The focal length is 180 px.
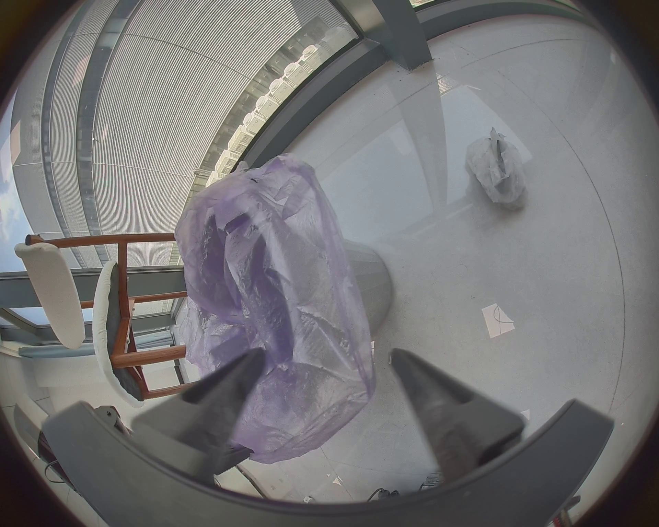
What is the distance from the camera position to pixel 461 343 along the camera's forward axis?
22.3cm

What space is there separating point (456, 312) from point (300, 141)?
50.7 cm

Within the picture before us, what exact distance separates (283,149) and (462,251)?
19.37 inches

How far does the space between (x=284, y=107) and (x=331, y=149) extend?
0.676ft

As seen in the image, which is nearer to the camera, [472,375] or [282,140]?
[472,375]

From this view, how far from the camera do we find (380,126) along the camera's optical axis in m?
0.286

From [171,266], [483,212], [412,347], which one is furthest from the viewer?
[171,266]

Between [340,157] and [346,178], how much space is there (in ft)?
0.179

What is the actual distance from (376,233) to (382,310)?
0.134 metres

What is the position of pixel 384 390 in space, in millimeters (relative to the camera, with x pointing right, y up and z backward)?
(110, -247, -295)

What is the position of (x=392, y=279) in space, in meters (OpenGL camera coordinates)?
(0.109, -0.026, -0.293)

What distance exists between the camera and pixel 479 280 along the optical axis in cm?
21.2

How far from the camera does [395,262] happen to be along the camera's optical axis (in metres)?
0.289

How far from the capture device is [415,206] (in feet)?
0.864

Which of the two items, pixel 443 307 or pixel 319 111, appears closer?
pixel 443 307

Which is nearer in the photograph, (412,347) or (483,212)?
(483,212)

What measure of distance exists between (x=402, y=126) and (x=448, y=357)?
0.408m

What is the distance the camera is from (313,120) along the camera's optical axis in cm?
38.1

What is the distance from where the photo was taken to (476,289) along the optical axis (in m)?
0.214

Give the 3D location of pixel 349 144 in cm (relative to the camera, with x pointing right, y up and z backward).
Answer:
(4.4, 24.9, -32.8)

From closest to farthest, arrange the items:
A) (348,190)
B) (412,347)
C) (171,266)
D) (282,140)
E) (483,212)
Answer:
(483,212) → (412,347) → (348,190) → (282,140) → (171,266)

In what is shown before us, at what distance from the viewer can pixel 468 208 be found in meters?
0.216

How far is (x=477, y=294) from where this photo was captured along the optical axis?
0.699ft
